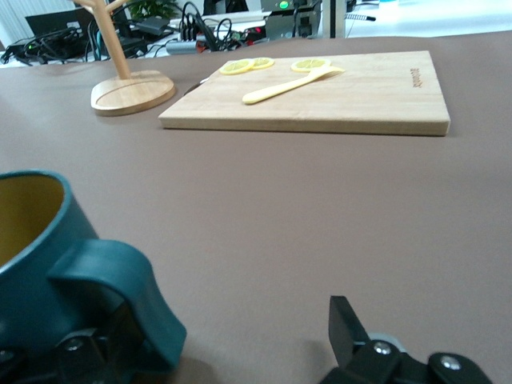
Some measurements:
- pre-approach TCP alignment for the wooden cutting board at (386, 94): 0.157 metres to the right, 0.161 metres up
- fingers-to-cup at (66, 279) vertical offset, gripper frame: 0.040 metres up
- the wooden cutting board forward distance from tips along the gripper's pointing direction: 0.205 metres
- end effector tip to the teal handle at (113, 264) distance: 0.080 metres
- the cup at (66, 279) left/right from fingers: 0.053 metres to the left
